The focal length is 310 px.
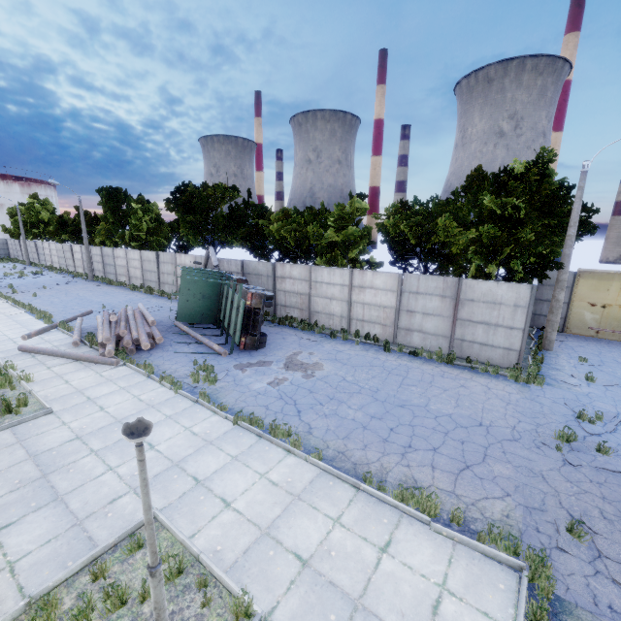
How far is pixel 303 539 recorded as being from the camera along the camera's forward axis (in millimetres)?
5797

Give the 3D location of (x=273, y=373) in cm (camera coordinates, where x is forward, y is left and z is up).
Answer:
(1270, 153, -256)

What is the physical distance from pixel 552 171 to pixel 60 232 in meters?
67.1

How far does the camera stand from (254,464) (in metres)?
7.65

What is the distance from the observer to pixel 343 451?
26.8ft

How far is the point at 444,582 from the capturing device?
511 centimetres

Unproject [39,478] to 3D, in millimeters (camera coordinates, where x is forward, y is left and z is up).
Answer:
(7066, 6172, -3831)

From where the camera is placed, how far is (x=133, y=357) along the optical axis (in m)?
14.0

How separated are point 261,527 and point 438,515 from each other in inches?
141

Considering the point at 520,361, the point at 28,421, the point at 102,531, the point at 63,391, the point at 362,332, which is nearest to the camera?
the point at 102,531

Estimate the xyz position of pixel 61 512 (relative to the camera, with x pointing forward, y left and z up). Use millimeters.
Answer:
(6230, 4994, -4060)

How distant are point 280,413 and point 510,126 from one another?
3537 inches

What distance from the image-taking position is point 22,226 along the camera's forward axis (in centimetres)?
4722

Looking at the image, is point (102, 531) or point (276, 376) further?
point (276, 376)

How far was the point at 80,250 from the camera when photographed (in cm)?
3862

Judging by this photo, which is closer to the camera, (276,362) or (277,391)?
(277,391)

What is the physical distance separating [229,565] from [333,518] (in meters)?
2.07

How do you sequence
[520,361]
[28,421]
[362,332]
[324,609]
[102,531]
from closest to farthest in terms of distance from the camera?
1. [324,609]
2. [102,531]
3. [28,421]
4. [520,361]
5. [362,332]

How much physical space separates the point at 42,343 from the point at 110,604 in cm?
1541

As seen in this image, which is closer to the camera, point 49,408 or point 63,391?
point 49,408

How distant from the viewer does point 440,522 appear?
619 cm

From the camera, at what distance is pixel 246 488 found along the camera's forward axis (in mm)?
6918

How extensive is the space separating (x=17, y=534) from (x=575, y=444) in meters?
13.0
